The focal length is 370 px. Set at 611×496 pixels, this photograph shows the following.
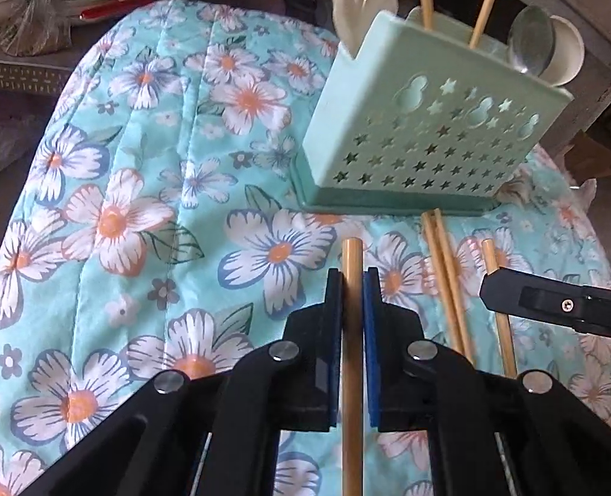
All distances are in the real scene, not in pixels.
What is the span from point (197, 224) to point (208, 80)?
0.146 meters

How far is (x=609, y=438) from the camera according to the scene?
1.78 inches

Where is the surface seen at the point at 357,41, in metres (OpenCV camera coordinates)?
(0.029, -0.122, 0.194)

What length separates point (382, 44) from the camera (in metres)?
0.162

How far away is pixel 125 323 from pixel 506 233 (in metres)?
0.305

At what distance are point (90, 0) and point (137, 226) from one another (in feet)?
1.614

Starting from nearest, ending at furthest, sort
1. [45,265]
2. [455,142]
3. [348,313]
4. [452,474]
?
1. [452,474]
2. [348,313]
3. [45,265]
4. [455,142]

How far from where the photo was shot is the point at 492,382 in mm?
71

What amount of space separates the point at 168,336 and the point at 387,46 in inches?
7.22

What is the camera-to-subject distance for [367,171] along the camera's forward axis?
0.240 m

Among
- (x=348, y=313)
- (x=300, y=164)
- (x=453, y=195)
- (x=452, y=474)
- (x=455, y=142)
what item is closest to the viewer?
(x=452, y=474)

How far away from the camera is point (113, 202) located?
0.197 meters

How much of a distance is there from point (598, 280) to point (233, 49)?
457 millimetres

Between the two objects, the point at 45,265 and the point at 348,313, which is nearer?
the point at 348,313

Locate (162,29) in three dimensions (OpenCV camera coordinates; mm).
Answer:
(-148, -206, 298)

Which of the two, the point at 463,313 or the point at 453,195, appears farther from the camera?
the point at 453,195

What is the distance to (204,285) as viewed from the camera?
0.197 meters

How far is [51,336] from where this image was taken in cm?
15.2

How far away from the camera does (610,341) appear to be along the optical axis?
10.48 inches

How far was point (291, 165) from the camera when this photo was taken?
0.881ft

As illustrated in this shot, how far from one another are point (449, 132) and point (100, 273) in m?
0.230

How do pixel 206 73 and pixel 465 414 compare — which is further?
pixel 206 73

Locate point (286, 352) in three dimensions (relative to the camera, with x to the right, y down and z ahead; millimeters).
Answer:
(-5, 24, 84)
